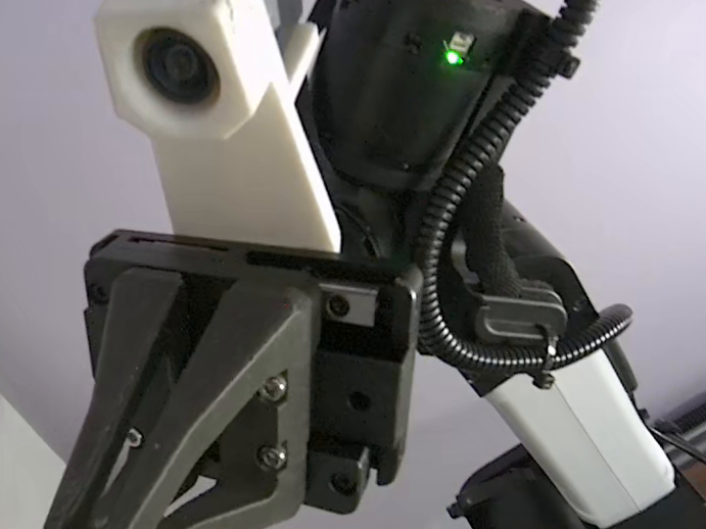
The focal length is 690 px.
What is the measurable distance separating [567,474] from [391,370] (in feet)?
0.852

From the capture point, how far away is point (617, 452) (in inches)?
16.57

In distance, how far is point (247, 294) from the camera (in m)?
0.182

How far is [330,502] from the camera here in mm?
209

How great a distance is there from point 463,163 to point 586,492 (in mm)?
244

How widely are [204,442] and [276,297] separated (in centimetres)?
4.1

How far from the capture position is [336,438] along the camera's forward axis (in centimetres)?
20.7

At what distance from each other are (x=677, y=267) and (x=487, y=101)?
1.866 feet

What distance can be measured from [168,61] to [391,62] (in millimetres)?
101

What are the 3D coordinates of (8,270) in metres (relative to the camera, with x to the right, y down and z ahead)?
(-0.378, 0.001, 0.703)

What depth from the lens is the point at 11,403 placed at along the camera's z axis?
0.736 meters

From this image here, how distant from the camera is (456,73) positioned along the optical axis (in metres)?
0.250

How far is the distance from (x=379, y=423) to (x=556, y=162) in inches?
22.55

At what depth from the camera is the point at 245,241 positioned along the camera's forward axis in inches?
8.38

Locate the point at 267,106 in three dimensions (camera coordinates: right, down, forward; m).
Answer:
(-0.022, -0.035, 0.174)

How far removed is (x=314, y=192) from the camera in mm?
195

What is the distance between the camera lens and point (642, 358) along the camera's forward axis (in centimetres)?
79.3

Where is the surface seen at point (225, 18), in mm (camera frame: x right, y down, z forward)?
(-27, -47, 147)
